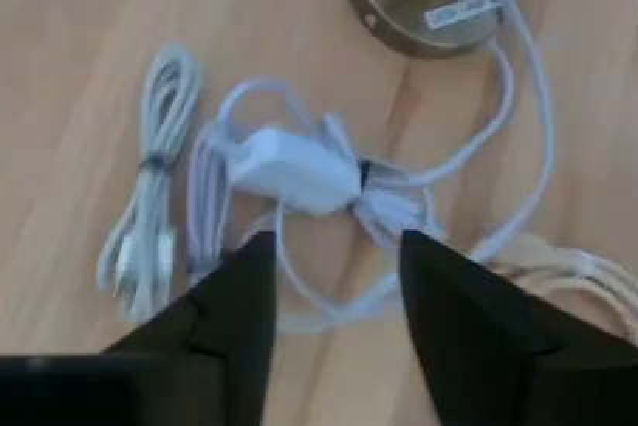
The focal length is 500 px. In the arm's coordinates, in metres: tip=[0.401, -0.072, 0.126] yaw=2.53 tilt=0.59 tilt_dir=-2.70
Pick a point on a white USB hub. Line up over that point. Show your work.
White USB hub: pixel (299, 168)
Where the gripper would land: (226, 243)
Offset right in the picture ≈ 0.018 m
Offset up in the picture ≈ 0.028 m
Picture right, in the arm's axes = (cos(yaw), sin(yaw)) = (cos(2.53), sin(2.53)) = (-0.819, 0.574)
Picture up, in the arm's axes = (-sin(yaw), cos(yaw)) = (-0.574, -0.819)
Move = offset right × picture right + offset up × picture up = 0.018 × (-0.819, 0.574) + 0.028 × (-0.574, -0.819) = (-0.031, -0.013) m
New position = tip + move = (0.401, -0.072) + (-0.031, -0.013) = (0.370, -0.085) m
Distance to move = √((-0.031)² + (-0.013)²) = 0.034 m
Lined up to begin with (within 0.02 m)? 0.034 ≥ 0.02, so no
